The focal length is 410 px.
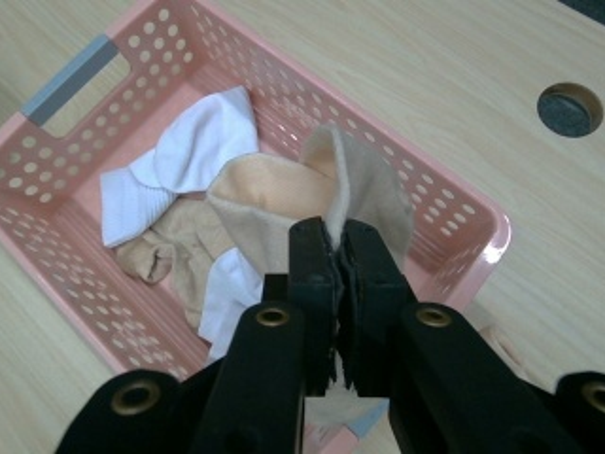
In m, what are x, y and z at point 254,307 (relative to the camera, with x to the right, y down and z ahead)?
(-0.009, 0.015, 0.075)

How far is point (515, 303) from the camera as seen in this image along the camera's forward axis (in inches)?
11.64

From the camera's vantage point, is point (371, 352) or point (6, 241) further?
point (6, 241)

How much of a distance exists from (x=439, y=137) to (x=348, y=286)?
0.914 ft

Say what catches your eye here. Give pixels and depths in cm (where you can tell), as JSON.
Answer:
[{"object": "beige sock", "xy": [339, 184]}, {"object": "pink basket", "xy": [36, 201], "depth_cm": 31.8}]

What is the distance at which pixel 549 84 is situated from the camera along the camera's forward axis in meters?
0.337

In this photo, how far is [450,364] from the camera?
6.0 cm

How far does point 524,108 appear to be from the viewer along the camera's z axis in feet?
1.093

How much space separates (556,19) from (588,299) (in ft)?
0.771

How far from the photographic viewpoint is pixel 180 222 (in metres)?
0.321

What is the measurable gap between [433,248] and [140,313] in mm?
225

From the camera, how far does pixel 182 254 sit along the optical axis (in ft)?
1.000

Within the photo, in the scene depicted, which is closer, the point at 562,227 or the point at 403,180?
the point at 403,180

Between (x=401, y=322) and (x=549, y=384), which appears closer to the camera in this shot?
(x=401, y=322)

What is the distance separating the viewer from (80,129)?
0.309 m

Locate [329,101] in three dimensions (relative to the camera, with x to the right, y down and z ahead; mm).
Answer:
(17, -81, 264)

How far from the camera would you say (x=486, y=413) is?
51mm

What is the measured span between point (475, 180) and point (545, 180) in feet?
0.171
